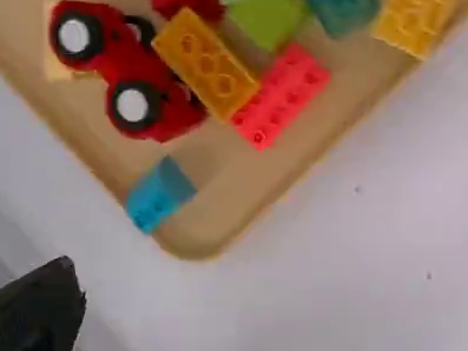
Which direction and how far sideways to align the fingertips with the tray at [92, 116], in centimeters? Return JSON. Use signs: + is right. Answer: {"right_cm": -14.3}
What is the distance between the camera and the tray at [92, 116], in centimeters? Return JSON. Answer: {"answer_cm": 31.2}
